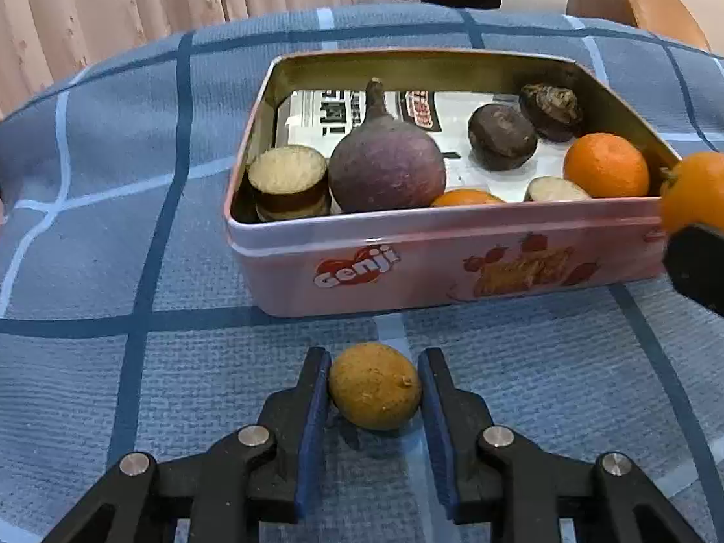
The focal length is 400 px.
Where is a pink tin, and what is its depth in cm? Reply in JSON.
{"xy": [432, 265], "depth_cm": 13.8}
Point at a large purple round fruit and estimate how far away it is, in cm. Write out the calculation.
Position in the image: (386, 171)
Opposite edges: (334, 201), (418, 126)
Span in pixels = √((418 − 334)² + (201 − 126)²) = 113 px
True span ≈ 4.5 cm
Depth = focal length × true span ÷ span in pixels = 400 × 4.5 ÷ 113 = 15.9 cm
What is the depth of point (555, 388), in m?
0.129
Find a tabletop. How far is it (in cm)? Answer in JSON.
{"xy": [62, 278], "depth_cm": 16.8}
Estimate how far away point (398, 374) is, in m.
0.108
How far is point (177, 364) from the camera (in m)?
0.139
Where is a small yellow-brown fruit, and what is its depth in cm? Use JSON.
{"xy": [375, 385], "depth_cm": 10.5}
